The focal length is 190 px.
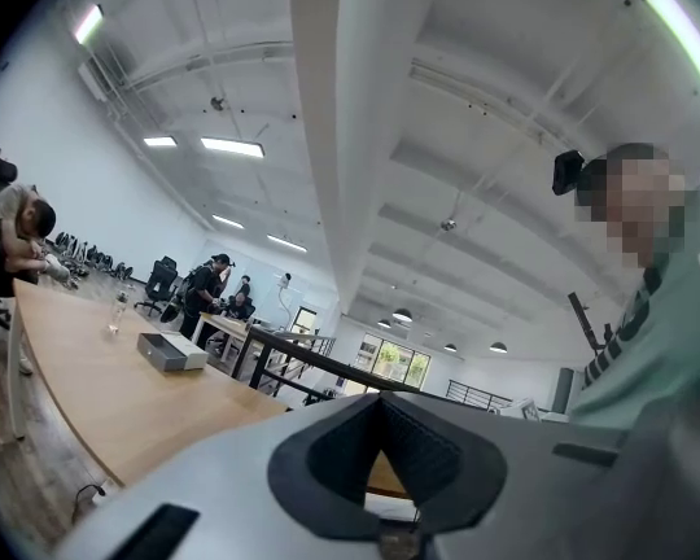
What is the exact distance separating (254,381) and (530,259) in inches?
174.13

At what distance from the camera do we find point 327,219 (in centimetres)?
196.0

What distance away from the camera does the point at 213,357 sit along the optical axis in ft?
9.382

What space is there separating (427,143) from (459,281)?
3471 millimetres

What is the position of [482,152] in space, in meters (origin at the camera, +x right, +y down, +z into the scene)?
(1.518, -1.565, 1.795)

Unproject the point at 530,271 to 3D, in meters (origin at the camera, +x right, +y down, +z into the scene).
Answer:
(3.609, -0.234, 2.978)

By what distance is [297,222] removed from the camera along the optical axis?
227.70 inches

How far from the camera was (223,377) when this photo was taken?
2.776 ft

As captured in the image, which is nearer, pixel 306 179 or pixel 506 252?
pixel 506 252

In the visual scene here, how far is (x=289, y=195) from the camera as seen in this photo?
465.3cm

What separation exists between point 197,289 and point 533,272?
5.685 meters

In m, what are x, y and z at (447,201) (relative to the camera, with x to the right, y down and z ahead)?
(1.532, -1.287, 2.795)

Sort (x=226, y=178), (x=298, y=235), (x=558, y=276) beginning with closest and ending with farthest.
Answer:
(x=558, y=276) → (x=226, y=178) → (x=298, y=235)

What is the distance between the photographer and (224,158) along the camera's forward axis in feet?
12.983

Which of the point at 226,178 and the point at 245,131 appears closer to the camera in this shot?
the point at 245,131

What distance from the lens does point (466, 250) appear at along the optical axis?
3349 mm

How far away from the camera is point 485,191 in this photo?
2.177m

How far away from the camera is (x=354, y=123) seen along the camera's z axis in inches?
45.36

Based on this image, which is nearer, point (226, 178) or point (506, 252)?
point (506, 252)

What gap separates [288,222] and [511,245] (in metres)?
5.784

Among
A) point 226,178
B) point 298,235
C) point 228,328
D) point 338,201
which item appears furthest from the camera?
point 298,235

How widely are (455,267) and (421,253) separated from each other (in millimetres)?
847

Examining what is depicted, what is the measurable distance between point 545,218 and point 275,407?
144.31 inches
